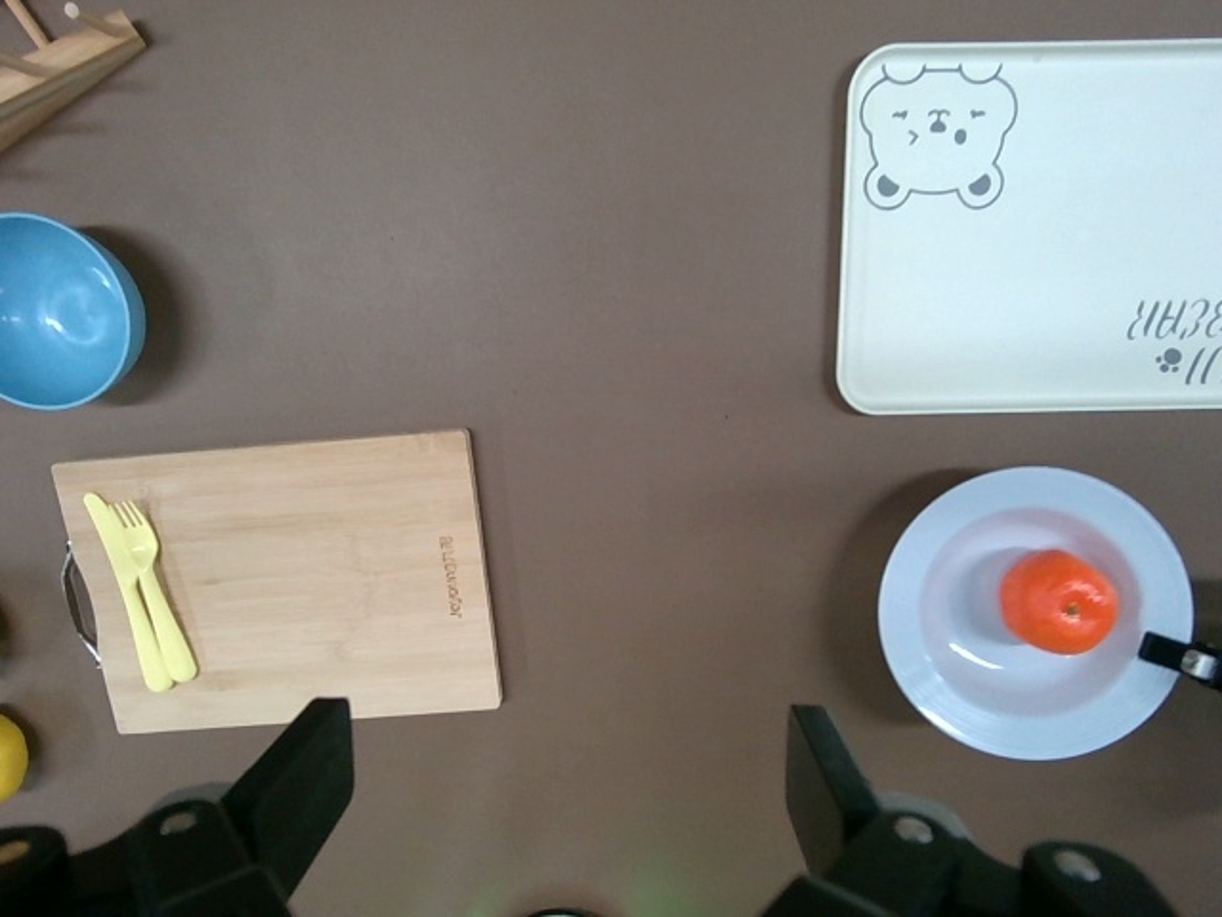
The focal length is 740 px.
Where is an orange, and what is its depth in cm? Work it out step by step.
Location: (1058, 602)
Edge pixels: (1031, 642), (1085, 561)
Span in pixels = √((1085 - 1031)² + (642 - 561)²) = 97 px
True span ≈ 7.6 cm
Distance from the camera = focal length · true span / span in pixels = 740 · 7.6 / 97 = 58.0 cm
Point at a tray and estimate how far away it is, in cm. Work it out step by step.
Location: (1033, 186)
Edge pixels: (1029, 44), (1029, 409)
Span in pixels = 409 - 44 = 365 px
True span ≈ 26.7 cm
Distance from the camera = focal length · true span / span in pixels = 740 · 26.7 / 365 = 54.1 cm
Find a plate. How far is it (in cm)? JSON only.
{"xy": [1012, 698], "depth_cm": 63.4}
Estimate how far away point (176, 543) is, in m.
0.591
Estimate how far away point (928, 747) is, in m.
0.655
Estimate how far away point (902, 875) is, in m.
0.095
